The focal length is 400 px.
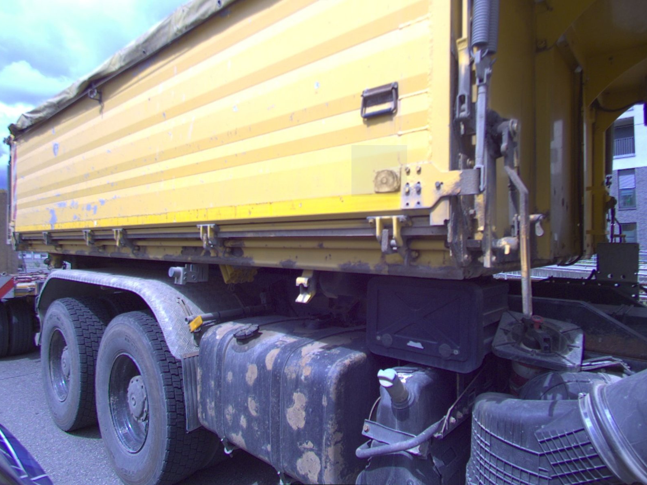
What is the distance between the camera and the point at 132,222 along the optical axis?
264 centimetres

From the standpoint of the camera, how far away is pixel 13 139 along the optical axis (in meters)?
4.13

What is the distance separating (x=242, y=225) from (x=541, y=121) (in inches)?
43.3

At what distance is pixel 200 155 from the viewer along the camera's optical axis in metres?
2.02

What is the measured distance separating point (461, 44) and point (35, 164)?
3730 millimetres

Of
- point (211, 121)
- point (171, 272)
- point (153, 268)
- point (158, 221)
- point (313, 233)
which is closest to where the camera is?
point (313, 233)

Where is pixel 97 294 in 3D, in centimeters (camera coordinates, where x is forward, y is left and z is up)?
(409, 229, -51)

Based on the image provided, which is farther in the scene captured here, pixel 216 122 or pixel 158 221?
pixel 158 221

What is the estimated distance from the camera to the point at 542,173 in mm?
1179

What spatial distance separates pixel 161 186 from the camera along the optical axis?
5.80 feet

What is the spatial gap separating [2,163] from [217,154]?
144 inches

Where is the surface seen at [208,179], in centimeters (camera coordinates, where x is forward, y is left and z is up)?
(198, 57, 30)

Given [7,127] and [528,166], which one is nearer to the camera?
[528,166]

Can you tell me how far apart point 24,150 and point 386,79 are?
3943 millimetres

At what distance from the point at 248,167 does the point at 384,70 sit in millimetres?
928

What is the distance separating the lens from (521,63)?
4.08ft

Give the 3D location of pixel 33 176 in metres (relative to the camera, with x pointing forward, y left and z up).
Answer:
(3.50, 2.51, 0.56)

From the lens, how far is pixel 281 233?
1.52 meters

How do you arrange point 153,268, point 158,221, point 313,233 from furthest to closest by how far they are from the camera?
point 153,268, point 158,221, point 313,233

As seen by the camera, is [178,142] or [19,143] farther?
[19,143]

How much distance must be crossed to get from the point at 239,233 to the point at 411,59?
0.86 metres

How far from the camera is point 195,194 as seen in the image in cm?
206

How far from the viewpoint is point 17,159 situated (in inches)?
155
